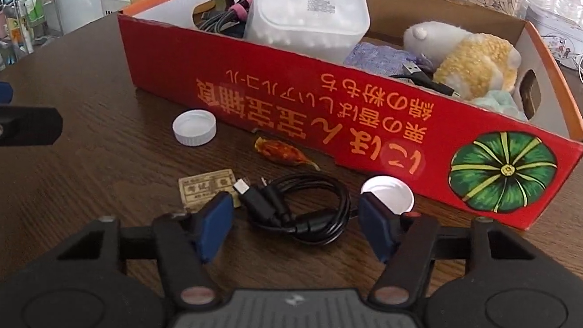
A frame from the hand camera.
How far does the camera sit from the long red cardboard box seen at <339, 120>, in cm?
Approximately 17.8 centimeters.

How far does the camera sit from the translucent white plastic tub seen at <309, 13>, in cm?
Approximately 16.6 centimeters.

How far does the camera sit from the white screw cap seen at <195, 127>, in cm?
Approximately 21.3 centimeters.

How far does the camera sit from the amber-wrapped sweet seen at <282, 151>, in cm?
Approximately 19.4 centimeters.

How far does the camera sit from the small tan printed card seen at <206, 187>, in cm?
Approximately 16.9 centimeters.

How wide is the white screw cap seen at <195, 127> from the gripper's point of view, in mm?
Approximately 30 millimeters.

